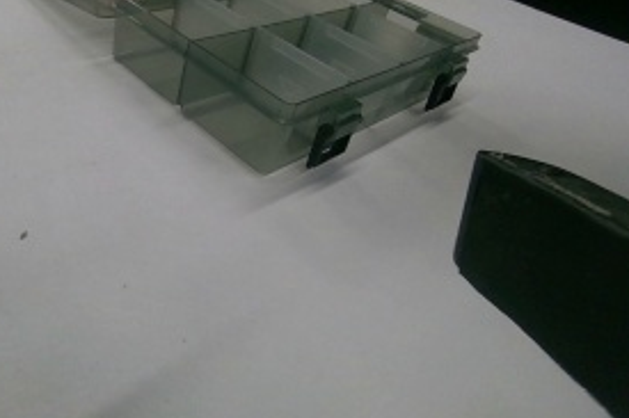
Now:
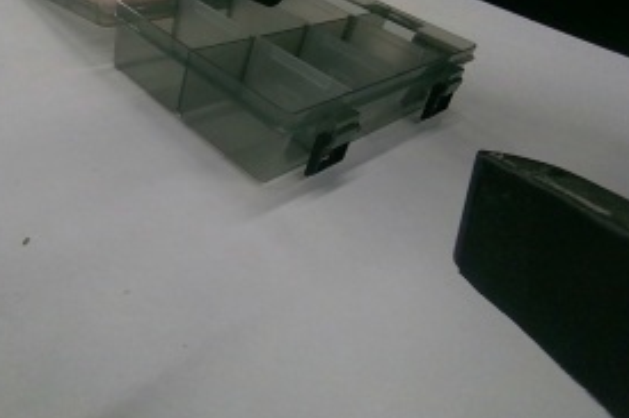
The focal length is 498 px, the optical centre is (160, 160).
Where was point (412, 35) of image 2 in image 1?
[416, 25]
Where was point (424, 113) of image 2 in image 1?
[428, 103]
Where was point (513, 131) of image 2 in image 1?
[518, 122]
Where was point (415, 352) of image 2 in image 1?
[417, 346]
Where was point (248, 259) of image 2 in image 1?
[248, 252]
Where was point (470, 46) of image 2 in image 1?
[474, 36]
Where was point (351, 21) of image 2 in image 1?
[353, 11]
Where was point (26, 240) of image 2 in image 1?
[23, 235]
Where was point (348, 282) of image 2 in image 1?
[350, 275]
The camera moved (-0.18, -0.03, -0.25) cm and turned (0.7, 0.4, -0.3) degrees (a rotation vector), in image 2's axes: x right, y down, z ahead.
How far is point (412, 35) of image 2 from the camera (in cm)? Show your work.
Match in image 1: (416, 25)
Lens distortion: small
Corrected for the turn = (416, 25) rotated by (-0.7, -0.4, 0.3) degrees = (411, 33)
Disparity in y = 33 - 35 = -2 px, too small to triangulate
Depth: about 33.6 cm
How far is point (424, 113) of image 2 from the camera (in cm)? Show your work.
Match in image 1: (428, 103)
Lens distortion: small
Corrected for the turn = (428, 103) rotated by (-0.7, -0.4, 0.3) degrees = (423, 111)
Disparity in y = 111 - 113 = -2 px, too small to triangulate
Depth: about 30.7 cm
